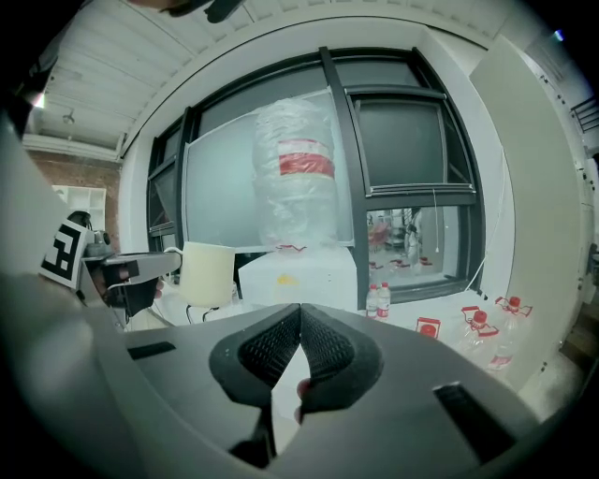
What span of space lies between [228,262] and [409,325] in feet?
2.947

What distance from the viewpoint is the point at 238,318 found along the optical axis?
8.0 centimetres

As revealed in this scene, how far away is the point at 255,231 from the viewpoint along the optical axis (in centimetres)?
109.5

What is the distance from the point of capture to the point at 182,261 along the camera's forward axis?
17.8cm

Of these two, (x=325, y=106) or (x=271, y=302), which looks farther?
(x=325, y=106)

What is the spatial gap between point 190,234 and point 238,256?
690 mm

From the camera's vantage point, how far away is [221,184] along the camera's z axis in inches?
45.29

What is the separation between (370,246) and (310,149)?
0.837 metres

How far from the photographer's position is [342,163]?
0.853 metres

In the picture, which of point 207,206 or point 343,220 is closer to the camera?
point 343,220

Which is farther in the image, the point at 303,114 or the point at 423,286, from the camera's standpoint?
the point at 423,286

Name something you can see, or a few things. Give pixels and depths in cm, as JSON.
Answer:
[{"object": "cup", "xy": [208, 274], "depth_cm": 19.6}, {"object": "dispenser", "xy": [304, 276], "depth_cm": 31.5}]

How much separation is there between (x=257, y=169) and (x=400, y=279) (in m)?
1.159

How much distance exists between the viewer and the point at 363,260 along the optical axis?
0.830 m

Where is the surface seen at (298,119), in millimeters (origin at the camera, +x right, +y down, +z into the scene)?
(-7, -308, 313)

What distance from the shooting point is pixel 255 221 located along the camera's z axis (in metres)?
1.085

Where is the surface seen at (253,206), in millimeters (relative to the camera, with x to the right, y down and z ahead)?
(-378, -234, 1081)

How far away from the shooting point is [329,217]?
37.7cm
